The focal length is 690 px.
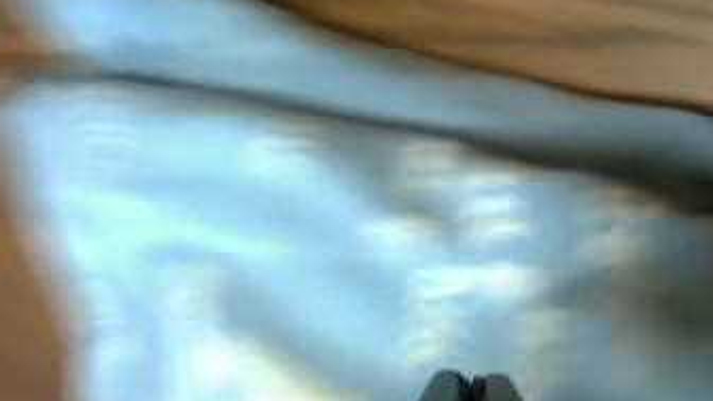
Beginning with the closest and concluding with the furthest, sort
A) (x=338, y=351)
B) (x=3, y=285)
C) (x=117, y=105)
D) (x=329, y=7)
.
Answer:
(x=329, y=7), (x=338, y=351), (x=117, y=105), (x=3, y=285)

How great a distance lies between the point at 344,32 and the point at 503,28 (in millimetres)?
43

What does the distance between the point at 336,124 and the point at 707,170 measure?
0.284ft

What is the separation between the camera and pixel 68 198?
22.5 cm

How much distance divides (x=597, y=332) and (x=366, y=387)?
0.218 ft

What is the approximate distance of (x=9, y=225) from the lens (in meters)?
0.30

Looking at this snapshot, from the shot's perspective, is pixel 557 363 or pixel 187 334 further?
pixel 187 334

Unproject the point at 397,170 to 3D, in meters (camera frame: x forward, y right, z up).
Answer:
(0.161, 0.010, 0.007)

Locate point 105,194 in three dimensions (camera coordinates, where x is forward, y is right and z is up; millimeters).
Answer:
(217, -73, 2)

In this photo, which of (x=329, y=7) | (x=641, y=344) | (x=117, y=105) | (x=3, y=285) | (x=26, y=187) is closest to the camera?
(x=641, y=344)

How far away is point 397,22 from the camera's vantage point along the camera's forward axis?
6.05 inches

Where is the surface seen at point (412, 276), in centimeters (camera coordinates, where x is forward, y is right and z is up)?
(16.6, 1.4, -1.8)

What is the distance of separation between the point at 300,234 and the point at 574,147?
7.8 centimetres

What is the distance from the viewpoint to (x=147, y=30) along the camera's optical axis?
203mm

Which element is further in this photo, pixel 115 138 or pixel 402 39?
pixel 115 138

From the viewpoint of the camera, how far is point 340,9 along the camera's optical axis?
0.16 metres

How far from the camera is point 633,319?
5.32 inches

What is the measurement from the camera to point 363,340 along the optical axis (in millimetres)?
180

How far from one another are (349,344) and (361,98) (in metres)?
0.06

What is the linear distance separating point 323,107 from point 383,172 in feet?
0.08

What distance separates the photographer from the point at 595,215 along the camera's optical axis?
0.13 m

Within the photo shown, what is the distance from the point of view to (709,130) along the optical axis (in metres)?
0.12

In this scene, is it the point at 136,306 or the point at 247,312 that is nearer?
the point at 247,312
